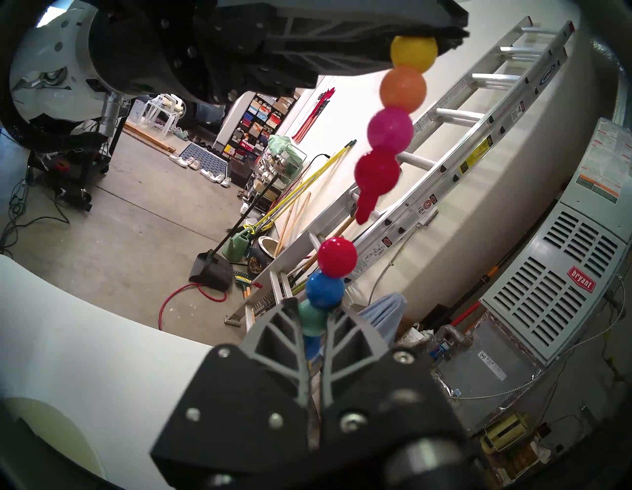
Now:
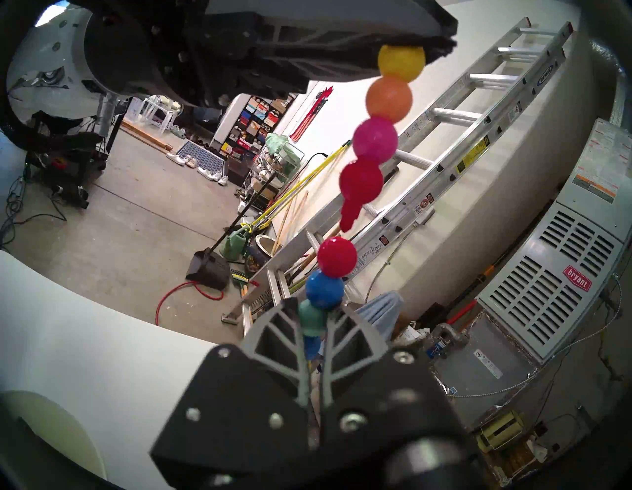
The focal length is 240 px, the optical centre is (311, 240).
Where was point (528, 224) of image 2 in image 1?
[531, 226]
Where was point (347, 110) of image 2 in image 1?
[349, 110]
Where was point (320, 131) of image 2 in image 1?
[322, 132]
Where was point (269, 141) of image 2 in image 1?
[272, 142]
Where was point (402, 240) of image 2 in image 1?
[405, 242]
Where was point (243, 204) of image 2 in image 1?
[246, 205]
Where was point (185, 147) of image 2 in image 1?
[188, 149]
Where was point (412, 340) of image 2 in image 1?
[416, 342]
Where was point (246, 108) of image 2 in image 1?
[248, 110]
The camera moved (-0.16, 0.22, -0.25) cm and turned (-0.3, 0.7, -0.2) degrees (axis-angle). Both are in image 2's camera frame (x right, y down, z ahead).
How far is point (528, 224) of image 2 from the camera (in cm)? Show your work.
Same point in image 1: (531, 226)
Lens distortion: too large to triangulate
Estimated depth ≈ 126.1 cm
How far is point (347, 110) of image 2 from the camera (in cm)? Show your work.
Same point in image 1: (349, 110)
Lens distortion: small
Without the rotation = (349, 110) rotated by (0.3, -0.7, 0.2) degrees = (347, 109)
Shift in y = 109 - 110 = -1 px, too small to triangulate
Estimated depth ≈ 251.8 cm
